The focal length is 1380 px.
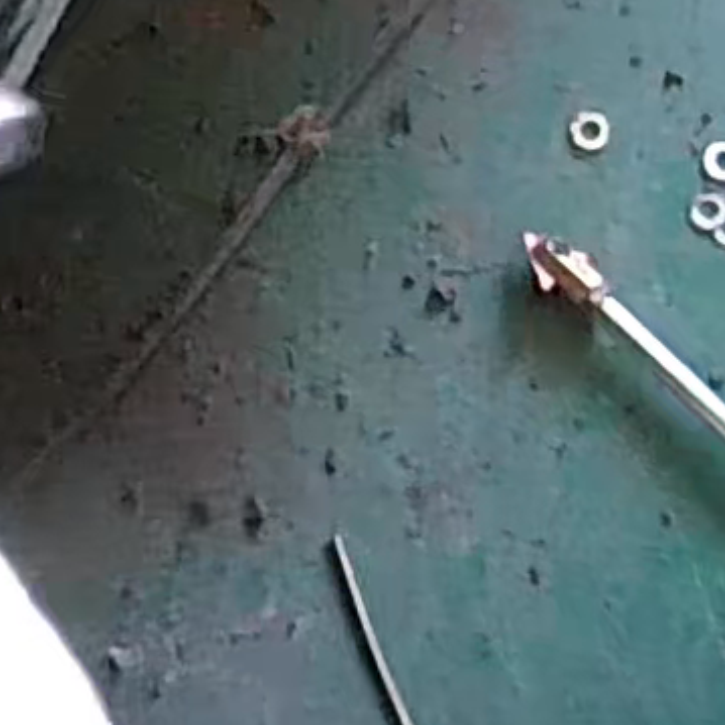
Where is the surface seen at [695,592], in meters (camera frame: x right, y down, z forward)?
(0.184, 0.127, 0.765)

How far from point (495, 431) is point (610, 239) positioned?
132mm

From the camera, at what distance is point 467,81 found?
83.1 centimetres

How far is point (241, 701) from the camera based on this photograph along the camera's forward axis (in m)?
0.781

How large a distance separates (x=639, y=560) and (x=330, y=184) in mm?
281

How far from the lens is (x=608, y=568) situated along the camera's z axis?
0.777 m

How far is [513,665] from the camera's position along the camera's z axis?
773 mm

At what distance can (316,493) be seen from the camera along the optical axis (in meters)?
0.798

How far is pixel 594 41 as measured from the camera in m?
0.828

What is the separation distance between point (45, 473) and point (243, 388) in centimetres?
11.6

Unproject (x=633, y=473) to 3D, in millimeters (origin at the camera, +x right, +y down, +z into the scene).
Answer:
(153, 62, 779)

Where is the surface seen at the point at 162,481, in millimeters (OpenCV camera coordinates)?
(-110, 65, 804)

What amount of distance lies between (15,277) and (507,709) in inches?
14.36

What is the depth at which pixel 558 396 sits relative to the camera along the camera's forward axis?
793 mm

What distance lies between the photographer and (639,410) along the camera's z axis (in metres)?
0.785

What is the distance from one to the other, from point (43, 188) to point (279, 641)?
289mm

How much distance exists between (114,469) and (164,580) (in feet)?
0.222

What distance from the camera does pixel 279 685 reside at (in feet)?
2.563
